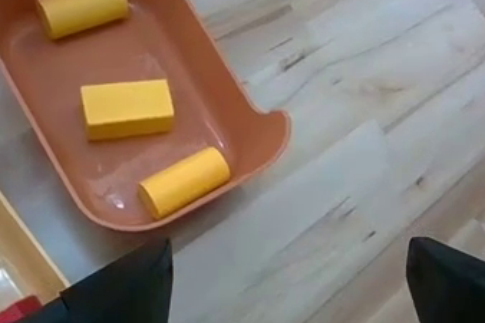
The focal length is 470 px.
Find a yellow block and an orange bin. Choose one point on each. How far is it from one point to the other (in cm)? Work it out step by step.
Yellow block: pixel (198, 174), depth ≈ 32.4 cm
Orange bin: pixel (157, 45), depth ≈ 37.0 cm
Gap in the image plane ≈ 11.1 cm
Depth gap = 37.0 - 32.4 = 4.6 cm
Distance = √(gap in the image plane² + depth gap²) = √(11.1² + 4.6²) = 12.0 cm
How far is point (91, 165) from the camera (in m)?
0.332
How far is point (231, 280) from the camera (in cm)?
34.2
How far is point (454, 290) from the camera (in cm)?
8.5
